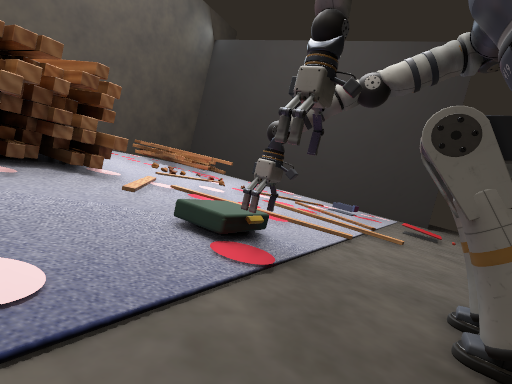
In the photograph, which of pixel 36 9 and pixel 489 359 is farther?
pixel 36 9

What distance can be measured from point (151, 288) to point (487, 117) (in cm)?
57.4

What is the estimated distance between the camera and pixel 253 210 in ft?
2.763

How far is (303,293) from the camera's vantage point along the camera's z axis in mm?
629

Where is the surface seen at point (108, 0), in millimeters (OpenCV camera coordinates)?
(-1754, -2278, 3754)

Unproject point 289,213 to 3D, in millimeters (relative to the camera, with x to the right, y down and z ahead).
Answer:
(194, 125, 1830)

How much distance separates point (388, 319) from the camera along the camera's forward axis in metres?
0.600

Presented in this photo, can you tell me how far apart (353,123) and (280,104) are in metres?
1.149

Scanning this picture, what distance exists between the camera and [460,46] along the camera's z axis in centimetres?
74.7

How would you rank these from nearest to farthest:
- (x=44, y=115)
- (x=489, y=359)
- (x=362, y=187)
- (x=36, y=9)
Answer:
(x=489, y=359) → (x=44, y=115) → (x=36, y=9) → (x=362, y=187)

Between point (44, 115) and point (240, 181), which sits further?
point (240, 181)

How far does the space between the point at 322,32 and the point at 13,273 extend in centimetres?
60.5

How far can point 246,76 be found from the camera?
506.8 cm

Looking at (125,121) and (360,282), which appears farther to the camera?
(125,121)

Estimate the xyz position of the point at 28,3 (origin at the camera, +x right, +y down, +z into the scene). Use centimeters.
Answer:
(-224.2, -185.7, 311.0)

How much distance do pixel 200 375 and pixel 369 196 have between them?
4034mm

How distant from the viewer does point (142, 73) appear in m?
4.381

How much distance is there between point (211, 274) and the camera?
1.897ft

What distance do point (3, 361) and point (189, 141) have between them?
5.400 metres

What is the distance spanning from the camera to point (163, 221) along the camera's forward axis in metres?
0.896

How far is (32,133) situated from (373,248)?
1559mm

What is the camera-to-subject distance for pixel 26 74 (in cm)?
111.6

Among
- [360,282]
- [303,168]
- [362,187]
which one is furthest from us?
[303,168]
